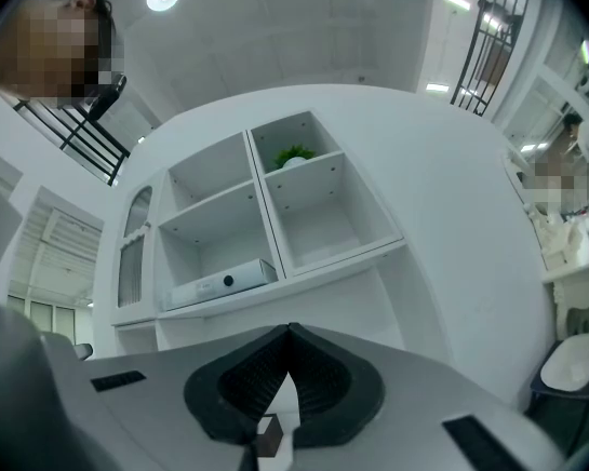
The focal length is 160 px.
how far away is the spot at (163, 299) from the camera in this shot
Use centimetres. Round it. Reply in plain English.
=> In camera coordinates, the spot at (163, 299) has a depth of 37 centimetres.
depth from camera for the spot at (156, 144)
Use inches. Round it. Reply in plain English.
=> The spot at (156, 144) lies at roughly 53 inches from the camera.
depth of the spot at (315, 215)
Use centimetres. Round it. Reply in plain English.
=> Looking through the camera, the spot at (315, 215) is about 66 centimetres away.
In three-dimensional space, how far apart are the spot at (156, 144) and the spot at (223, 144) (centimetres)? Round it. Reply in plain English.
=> The straight-line distance between the spot at (156, 144) and the spot at (223, 144) is 156 centimetres.
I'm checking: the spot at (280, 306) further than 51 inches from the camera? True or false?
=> false
